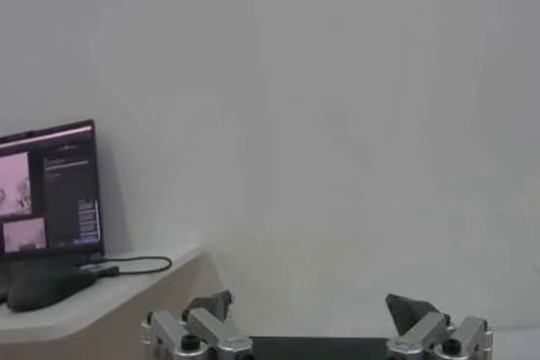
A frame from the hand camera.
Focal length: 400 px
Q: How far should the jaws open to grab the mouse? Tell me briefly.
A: Edge to edge, the mouse spans 0.036 metres.
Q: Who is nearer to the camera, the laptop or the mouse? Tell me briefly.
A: Of the laptop and the mouse, the lower depth value goes to the mouse.
